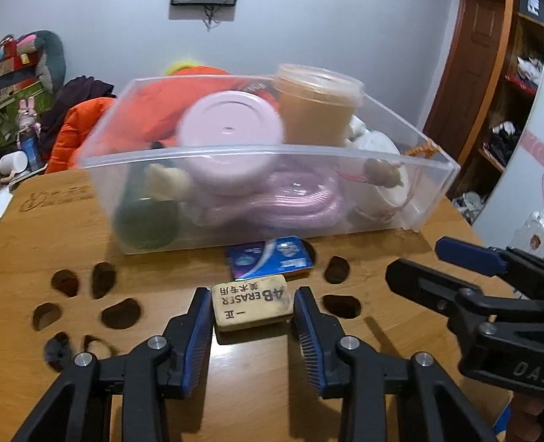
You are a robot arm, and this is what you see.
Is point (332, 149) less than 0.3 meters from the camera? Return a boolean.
True
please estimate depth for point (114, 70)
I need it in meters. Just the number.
1.223
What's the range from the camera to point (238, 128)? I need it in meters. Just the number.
0.132
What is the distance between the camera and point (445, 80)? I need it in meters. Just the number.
1.642
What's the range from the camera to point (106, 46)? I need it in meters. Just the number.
1.086
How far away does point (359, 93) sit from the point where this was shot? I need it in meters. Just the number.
0.154
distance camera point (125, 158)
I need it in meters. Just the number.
0.095
